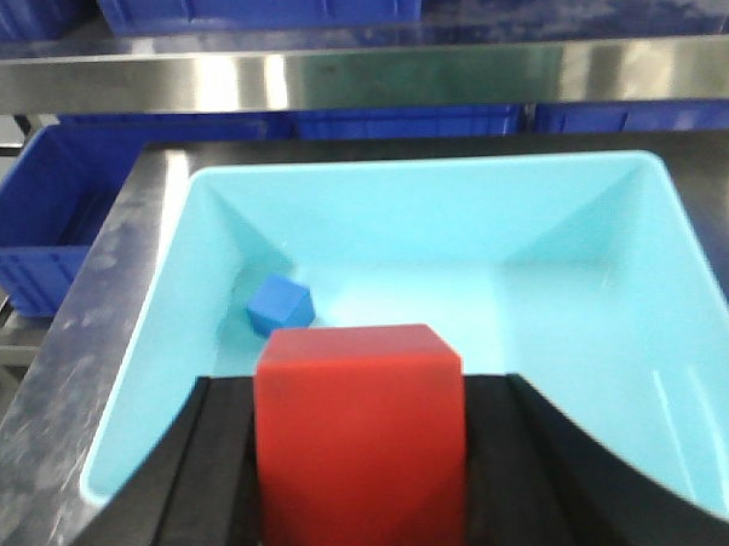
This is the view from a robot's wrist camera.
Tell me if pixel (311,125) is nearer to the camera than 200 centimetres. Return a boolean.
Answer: true
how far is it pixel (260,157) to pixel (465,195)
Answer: 24.6 centimetres
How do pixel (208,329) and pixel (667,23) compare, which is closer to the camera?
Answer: pixel (208,329)
